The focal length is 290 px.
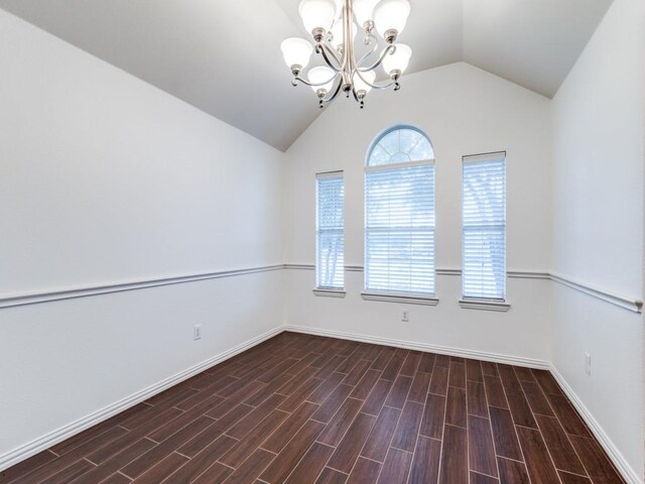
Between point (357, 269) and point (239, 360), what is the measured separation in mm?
1660

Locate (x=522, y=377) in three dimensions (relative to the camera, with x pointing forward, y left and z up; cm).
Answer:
(261, -178, -121)

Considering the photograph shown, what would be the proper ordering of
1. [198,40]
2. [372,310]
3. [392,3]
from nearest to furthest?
1. [392,3]
2. [198,40]
3. [372,310]

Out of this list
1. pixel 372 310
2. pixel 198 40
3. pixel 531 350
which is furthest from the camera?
pixel 372 310

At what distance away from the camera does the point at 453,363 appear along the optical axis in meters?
2.92

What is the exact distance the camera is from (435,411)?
2.11m

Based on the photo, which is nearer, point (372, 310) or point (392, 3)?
point (392, 3)

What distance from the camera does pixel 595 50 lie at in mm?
1876

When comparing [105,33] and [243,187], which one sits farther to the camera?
[243,187]

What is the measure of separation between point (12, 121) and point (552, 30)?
3.41m

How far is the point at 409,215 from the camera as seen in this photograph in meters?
3.36

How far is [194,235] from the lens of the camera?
107 inches

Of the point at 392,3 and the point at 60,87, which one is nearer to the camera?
the point at 392,3

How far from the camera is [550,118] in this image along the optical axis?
2.71 meters

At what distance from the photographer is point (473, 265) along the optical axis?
3.06m

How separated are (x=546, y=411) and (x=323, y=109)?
366cm

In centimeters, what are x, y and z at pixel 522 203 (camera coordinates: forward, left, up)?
(283, -193, 37)

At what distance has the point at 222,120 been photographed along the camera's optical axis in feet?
9.90

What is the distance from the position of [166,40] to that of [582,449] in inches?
148

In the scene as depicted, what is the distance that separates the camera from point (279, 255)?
3.98 meters

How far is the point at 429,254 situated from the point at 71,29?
3412 mm

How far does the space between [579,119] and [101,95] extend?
339cm

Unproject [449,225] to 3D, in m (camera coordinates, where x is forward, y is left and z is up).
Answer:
(3.11, -1.35, 0.18)
